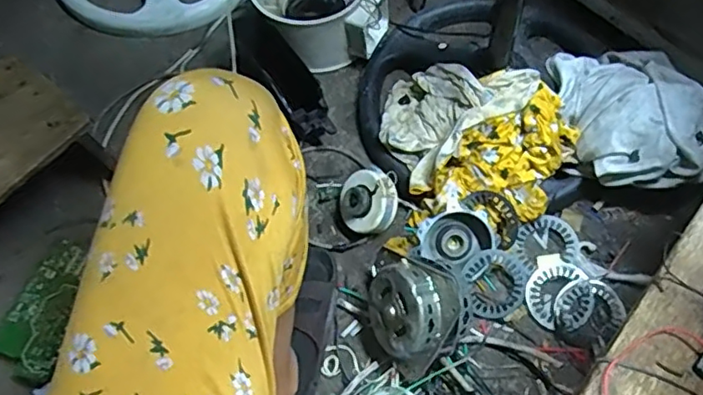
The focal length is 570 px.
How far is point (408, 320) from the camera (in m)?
0.690
